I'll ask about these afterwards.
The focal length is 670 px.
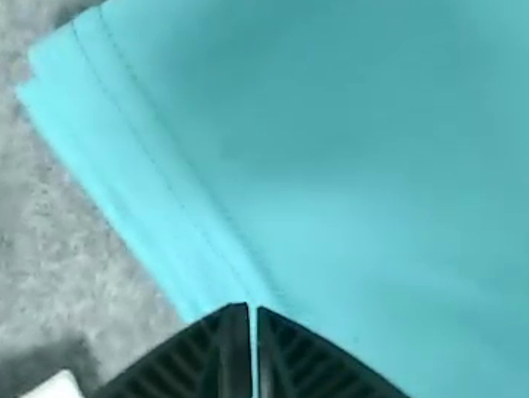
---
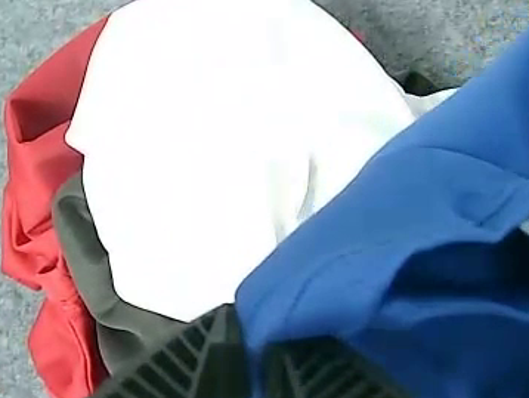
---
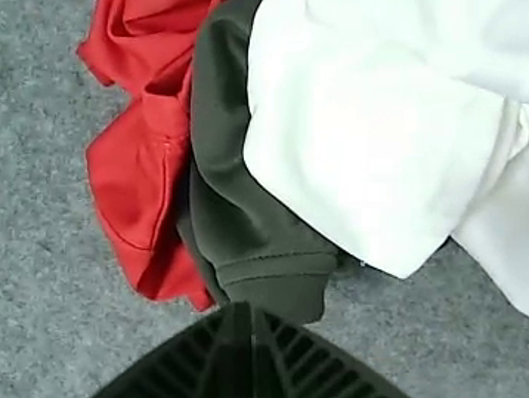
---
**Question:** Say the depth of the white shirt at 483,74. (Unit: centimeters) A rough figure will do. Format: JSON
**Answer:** {"answer_cm": 20}

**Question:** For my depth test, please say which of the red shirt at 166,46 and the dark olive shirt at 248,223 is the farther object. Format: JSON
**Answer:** {"answer": "red shirt"}

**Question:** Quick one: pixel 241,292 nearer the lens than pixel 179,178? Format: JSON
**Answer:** {"answer": true}

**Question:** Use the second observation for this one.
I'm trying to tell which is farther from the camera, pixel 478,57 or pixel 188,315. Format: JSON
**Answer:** {"answer": "pixel 478,57"}

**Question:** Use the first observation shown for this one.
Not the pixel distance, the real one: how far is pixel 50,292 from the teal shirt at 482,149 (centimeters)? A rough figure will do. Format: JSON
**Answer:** {"answer_cm": 11}

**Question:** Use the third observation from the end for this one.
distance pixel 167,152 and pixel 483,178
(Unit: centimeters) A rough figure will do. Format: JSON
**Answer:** {"answer_cm": 8}

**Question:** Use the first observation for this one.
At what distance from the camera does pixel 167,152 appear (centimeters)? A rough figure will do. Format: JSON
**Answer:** {"answer_cm": 16}

